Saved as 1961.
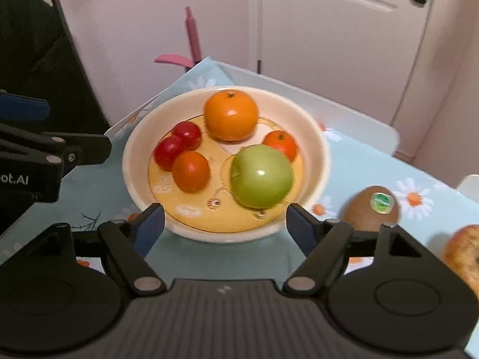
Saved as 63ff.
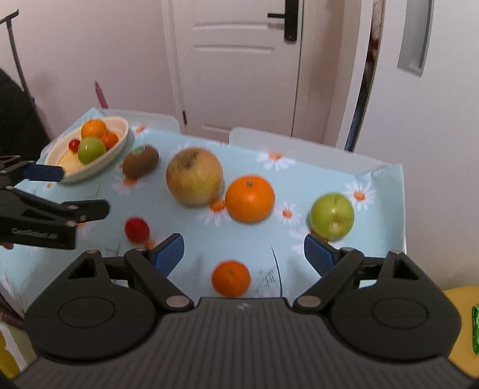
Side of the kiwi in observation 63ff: left.
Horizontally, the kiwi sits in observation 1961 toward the right.
